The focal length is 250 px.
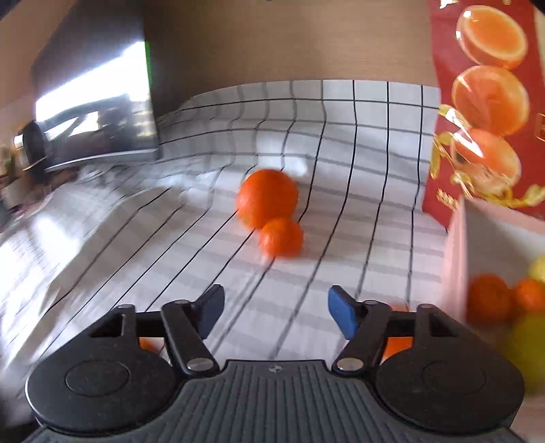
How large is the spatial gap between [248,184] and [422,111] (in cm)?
25.0

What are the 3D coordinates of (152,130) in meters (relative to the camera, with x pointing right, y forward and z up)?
(-0.181, 0.321, 0.148)

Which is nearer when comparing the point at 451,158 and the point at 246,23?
the point at 451,158

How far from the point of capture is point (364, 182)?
0.31 m

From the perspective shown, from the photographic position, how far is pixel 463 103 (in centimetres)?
18.4

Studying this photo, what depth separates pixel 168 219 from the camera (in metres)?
0.36

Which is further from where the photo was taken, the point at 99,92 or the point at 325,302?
the point at 99,92

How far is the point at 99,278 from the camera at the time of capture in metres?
0.28

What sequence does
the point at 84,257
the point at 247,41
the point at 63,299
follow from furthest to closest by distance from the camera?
the point at 247,41
the point at 84,257
the point at 63,299

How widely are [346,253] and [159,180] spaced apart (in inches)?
15.07

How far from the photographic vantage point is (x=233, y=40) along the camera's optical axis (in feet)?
1.07

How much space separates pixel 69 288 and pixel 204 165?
29.6 centimetres

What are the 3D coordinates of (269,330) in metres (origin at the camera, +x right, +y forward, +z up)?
(-0.006, 0.205, -0.085)

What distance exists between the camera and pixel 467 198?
0.655 feet

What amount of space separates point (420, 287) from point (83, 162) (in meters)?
0.73

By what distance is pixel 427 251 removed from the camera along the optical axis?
9.66 inches

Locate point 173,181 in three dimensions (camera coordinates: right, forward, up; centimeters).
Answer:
(-18.3, 42.2, 8.8)

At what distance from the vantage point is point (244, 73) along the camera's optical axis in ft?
1.17

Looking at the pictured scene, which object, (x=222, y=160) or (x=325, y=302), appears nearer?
(x=325, y=302)

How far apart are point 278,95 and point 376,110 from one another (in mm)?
152

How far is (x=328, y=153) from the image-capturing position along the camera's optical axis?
32.0cm

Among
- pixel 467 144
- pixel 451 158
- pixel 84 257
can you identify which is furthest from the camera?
pixel 84 257

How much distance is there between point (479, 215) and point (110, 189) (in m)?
0.55
